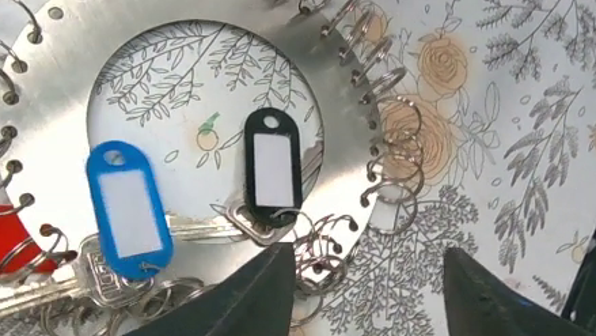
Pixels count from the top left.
Query: Relative to the black tag located at (272, 150), is the blue-tagged key located at (136, 245) on the left or the right in the image?
Result: left
Query: Is the black tag located at (272, 150) less than 51 mm wide from edge to edge? Reply YES or NO.
Result: YES
Query: If someone slid the black tag located at (272, 150) over to the blue-tagged key located at (136, 245), would it travel up or down in the frame?
Result: down
